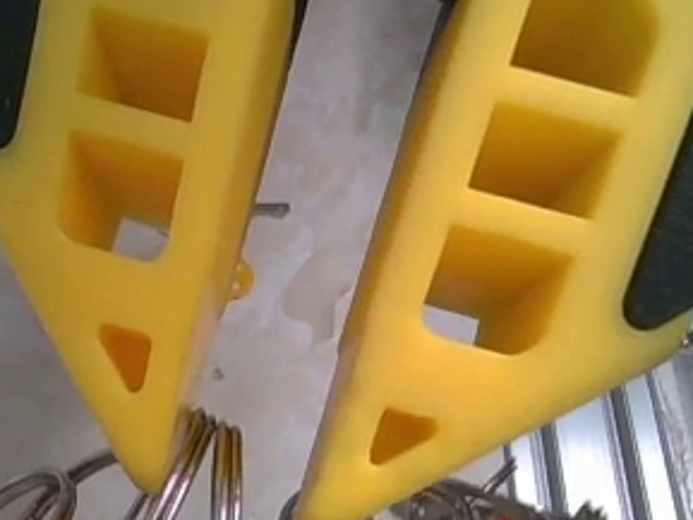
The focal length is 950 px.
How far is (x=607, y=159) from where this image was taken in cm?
8.4

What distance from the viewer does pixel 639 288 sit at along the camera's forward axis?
8.4 cm

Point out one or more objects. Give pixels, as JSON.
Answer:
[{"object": "keyring", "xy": [226, 487]}]

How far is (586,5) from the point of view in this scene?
0.085m

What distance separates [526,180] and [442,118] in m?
0.016

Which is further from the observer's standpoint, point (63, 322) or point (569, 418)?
point (569, 418)

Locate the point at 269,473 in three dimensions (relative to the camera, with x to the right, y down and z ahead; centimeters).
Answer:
(-3.0, 8.3, 36.9)

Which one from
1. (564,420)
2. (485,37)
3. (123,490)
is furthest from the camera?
(564,420)

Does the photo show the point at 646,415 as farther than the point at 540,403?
Yes

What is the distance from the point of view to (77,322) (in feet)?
0.275

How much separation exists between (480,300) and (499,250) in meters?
0.015

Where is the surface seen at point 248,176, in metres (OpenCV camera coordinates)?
(-0.010, -0.009, 0.097)

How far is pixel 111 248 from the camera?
10.2 cm

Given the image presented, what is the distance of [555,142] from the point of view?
0.280ft

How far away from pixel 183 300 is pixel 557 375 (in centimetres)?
3.3

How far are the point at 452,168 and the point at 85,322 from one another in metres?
0.035

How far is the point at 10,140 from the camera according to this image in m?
0.081

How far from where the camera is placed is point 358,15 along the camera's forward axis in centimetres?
51.8
